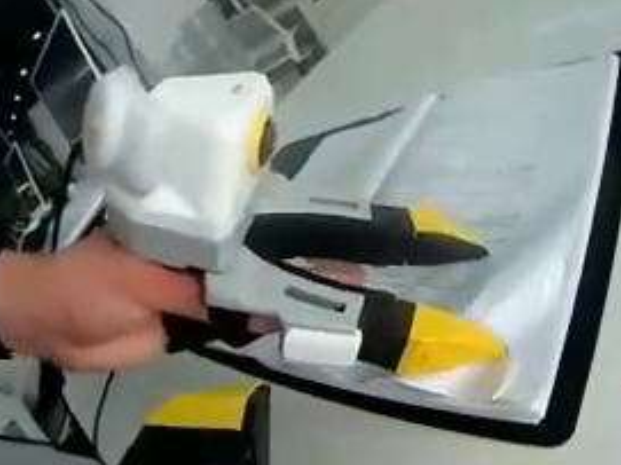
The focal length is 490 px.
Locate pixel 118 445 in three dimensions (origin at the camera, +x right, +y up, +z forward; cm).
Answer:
(-19.5, -20.1, 40.8)

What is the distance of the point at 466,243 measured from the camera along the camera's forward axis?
258 millimetres

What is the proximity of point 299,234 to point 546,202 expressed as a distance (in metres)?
0.143

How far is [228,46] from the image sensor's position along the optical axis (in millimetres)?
3683

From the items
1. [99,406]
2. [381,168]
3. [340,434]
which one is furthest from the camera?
[99,406]

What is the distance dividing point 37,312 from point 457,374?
0.205m

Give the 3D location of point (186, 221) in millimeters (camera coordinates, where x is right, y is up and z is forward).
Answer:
(-48, 4, 184)

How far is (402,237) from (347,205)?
0.034 meters

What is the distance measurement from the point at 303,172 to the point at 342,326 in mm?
378

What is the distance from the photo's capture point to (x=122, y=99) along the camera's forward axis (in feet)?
0.541

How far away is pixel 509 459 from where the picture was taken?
178 mm

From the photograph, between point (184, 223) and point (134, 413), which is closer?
point (184, 223)

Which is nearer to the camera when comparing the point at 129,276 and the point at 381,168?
the point at 129,276

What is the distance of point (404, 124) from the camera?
0.458m

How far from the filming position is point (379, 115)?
0.538 meters

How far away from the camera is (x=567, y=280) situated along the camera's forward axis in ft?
0.688

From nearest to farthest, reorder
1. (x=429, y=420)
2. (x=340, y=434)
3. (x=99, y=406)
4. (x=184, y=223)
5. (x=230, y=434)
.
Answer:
1. (x=230, y=434)
2. (x=184, y=223)
3. (x=429, y=420)
4. (x=340, y=434)
5. (x=99, y=406)

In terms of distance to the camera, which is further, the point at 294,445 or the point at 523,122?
the point at 523,122

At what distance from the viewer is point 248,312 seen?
20.0 cm

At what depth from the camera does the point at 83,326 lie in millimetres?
214

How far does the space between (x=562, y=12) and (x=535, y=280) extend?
15.15 inches

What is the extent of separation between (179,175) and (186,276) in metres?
0.048

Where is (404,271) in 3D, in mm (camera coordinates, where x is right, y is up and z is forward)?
(58, -24, 296)
